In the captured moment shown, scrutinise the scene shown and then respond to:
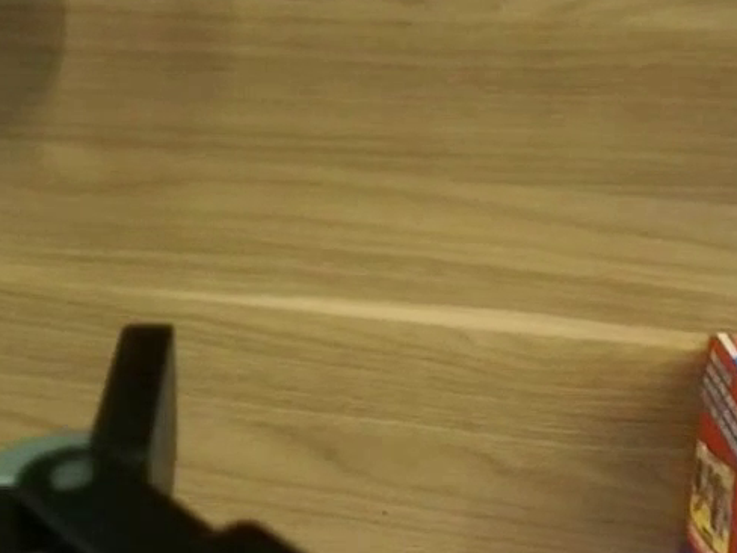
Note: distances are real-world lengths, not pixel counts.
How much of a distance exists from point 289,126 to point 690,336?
0.259 m

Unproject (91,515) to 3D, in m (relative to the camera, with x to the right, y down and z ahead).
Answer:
(-0.027, 0.023, 0.107)

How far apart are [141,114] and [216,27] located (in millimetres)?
66

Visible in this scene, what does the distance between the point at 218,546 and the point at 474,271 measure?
0.553 metres

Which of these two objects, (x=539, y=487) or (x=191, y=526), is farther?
(x=539, y=487)

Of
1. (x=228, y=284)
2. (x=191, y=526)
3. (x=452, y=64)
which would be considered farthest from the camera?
(x=228, y=284)

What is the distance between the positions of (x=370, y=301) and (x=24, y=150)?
219 mm

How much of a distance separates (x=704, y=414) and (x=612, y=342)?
0.064m

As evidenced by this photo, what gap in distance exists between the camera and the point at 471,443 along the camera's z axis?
26.74 inches

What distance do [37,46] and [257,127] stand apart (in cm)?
13.3

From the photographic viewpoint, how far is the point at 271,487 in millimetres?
691

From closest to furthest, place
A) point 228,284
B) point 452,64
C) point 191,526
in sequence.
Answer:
point 191,526 → point 452,64 → point 228,284

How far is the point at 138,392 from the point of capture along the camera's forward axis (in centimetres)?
13.4

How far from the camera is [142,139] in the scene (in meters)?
0.621

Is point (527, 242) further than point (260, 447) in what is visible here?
No

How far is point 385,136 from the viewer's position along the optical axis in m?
0.618

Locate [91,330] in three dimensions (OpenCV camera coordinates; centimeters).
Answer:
(-16.8, 3.2, 65.9)

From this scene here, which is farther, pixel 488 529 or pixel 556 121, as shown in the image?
pixel 488 529

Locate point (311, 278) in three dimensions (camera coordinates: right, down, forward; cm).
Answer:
(-3.4, 0.1, 64.5)

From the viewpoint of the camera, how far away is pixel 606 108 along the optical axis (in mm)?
614

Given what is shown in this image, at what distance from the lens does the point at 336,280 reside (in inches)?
25.43

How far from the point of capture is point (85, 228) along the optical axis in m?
0.639

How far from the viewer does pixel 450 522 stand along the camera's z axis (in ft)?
2.287
